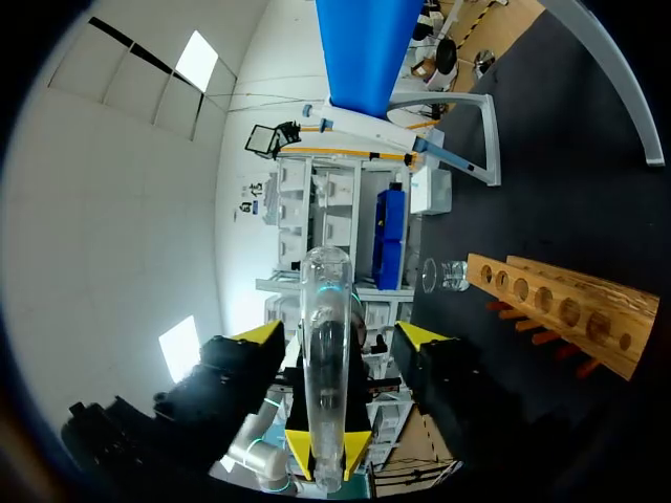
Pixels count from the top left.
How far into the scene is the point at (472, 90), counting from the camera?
29.9 centimetres

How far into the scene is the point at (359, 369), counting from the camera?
18.3 centimetres

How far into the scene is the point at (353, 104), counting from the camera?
22.5 centimetres

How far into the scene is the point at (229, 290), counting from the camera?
253.9 centimetres

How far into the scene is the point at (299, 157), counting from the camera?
177.7 centimetres

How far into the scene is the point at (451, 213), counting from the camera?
46.2 centimetres

